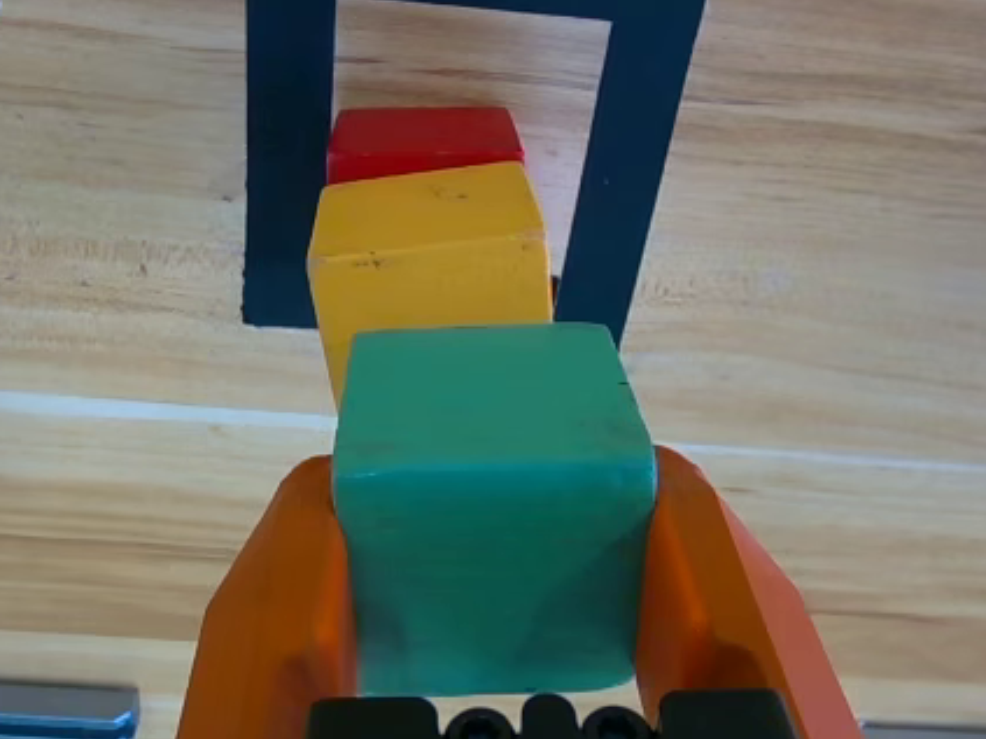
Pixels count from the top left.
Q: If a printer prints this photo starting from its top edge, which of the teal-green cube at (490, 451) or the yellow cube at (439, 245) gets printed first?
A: The yellow cube
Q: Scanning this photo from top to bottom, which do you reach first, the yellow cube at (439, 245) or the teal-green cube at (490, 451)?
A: The yellow cube
